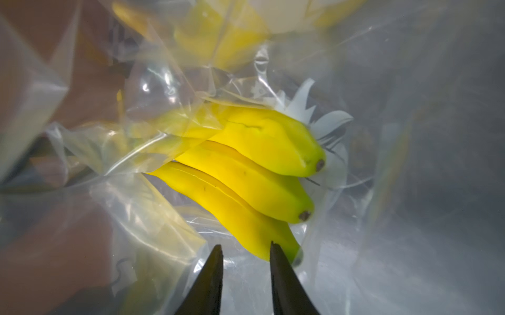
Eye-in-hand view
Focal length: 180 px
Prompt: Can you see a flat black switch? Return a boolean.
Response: false

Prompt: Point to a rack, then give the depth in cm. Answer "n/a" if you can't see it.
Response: n/a

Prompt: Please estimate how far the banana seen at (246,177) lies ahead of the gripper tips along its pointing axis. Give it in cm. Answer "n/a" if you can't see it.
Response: 4.3 centimeters

